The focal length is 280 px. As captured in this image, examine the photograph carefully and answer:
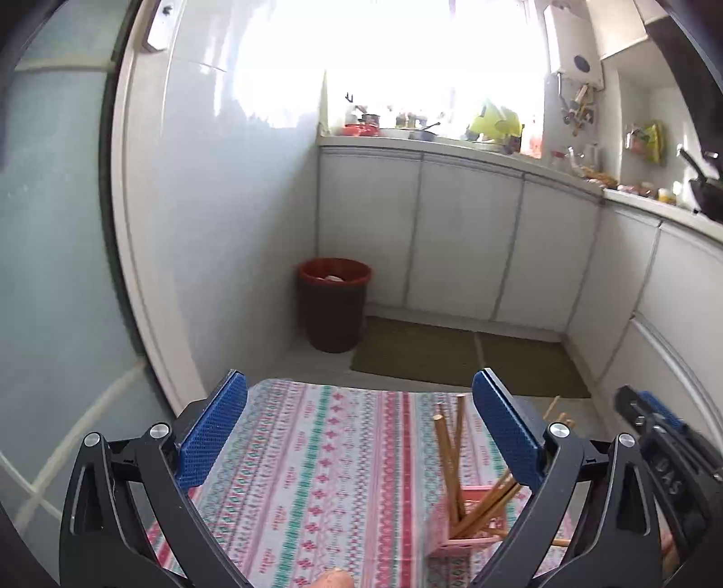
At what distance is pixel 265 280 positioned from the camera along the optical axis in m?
0.78

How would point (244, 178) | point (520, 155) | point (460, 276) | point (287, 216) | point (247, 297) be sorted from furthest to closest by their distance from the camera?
point (520, 155), point (460, 276), point (287, 216), point (247, 297), point (244, 178)

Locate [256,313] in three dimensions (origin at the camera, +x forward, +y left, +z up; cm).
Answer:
(75.9, 29.9, -4.9)

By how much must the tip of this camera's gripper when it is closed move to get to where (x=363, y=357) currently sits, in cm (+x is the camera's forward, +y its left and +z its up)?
(88.0, -1.1, -19.0)

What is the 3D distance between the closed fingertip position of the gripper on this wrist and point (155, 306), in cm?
30.0

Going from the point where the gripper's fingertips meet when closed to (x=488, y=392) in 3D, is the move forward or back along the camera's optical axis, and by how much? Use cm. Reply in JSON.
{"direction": "back", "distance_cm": 3.8}

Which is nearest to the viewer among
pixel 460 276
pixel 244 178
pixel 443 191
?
pixel 244 178

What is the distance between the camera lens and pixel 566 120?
1035mm

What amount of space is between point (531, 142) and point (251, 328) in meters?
1.66

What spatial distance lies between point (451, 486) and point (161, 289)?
0.41 meters

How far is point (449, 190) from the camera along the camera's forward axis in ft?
3.09

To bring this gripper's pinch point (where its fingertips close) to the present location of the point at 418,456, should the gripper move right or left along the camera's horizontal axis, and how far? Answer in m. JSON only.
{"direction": "right", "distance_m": 0.090}

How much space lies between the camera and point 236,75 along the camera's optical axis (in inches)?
16.72

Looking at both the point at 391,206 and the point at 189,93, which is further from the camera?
the point at 391,206

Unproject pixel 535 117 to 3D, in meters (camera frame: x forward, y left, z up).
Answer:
(1.135, -1.013, 1.039)

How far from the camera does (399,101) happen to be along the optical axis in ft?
4.28

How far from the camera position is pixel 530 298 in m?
1.04

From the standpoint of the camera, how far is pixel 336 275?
109.0cm

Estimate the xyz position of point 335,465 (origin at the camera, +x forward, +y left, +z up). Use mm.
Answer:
(364, 39, -254)

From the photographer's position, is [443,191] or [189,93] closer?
[189,93]

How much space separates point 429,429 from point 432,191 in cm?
82.4

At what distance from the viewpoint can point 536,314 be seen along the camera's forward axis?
106.4 centimetres

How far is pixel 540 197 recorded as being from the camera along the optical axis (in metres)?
0.86

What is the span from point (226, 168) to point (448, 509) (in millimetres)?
700

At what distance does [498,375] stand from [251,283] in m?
0.91

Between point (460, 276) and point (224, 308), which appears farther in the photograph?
point (460, 276)

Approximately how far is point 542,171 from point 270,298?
1.08 metres
